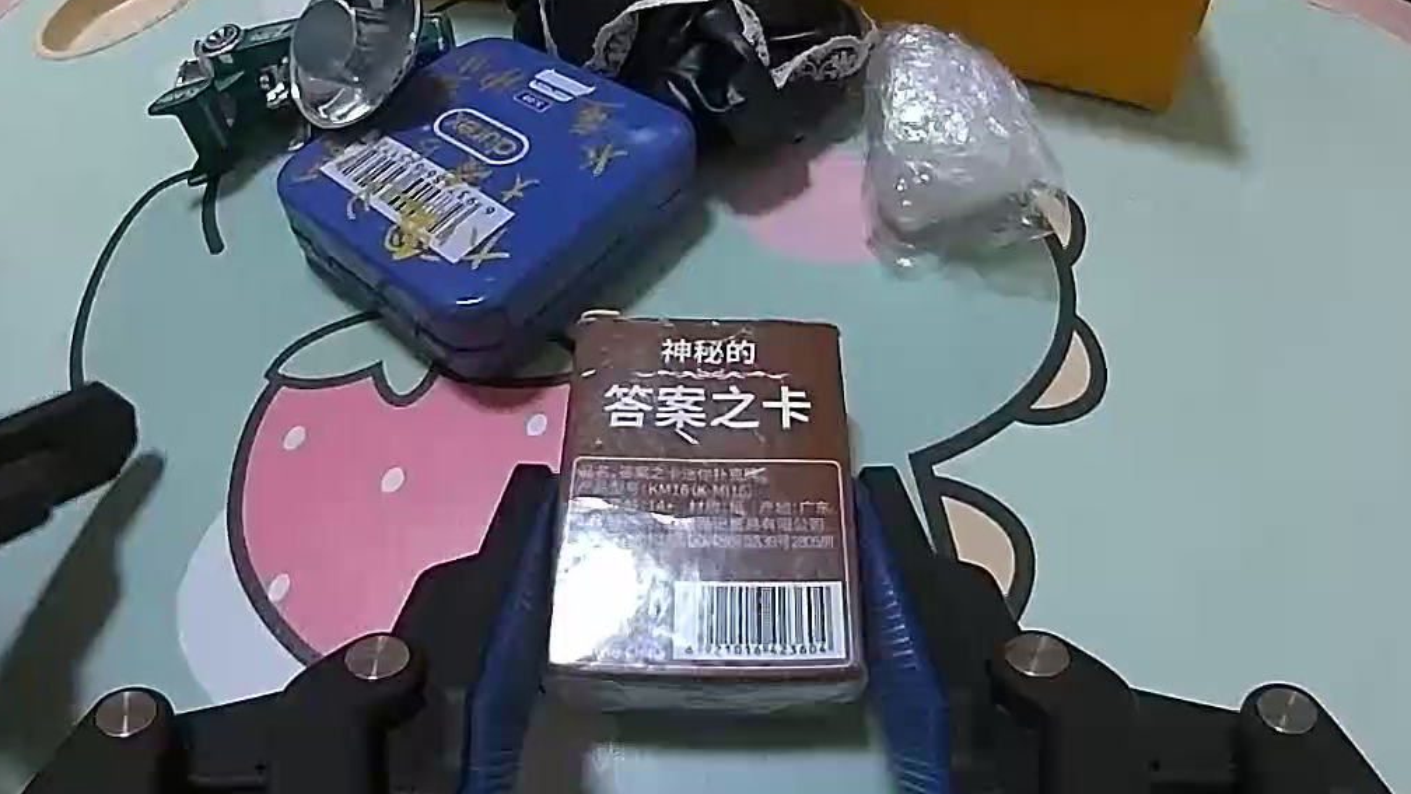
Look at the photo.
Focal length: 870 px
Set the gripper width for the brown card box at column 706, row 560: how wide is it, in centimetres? 3.7 centimetres
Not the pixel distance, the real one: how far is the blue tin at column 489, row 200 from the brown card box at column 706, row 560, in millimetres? 75 millimetres
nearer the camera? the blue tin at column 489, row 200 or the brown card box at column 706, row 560 The brown card box
